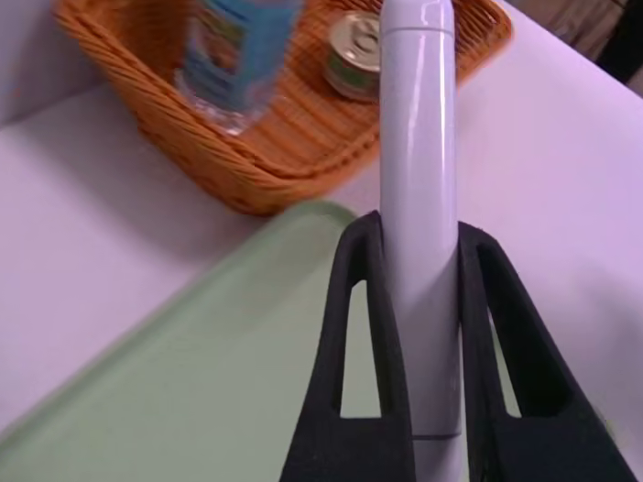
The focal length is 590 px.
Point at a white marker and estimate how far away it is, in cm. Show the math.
Pixel: (418, 151)
Edge pixels: (381, 219), (457, 218)
Apparent span = sqrt((457 - 381)^2 + (219 - 218)^2) = 76 px
Actual span ≈ 1.6 cm
Distance = focal length * actual span / apparent span = 590 * 1.6 / 76 = 12.4 cm
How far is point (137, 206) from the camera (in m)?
0.37
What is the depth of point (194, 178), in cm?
38.9
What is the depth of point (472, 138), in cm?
51.4
